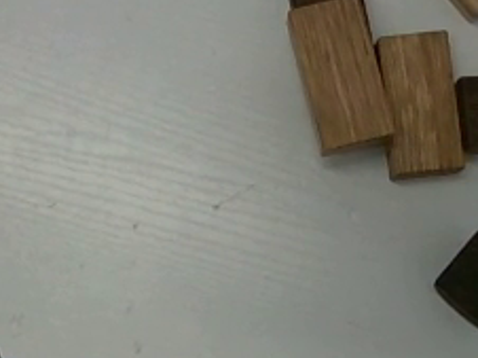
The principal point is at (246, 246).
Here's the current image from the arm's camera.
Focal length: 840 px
In cm, what is the displacement from the camera's optical center to the loose blocks? Use the axes x right, y up, z backward.
Answer: (6.1, 6.4, -34.6)
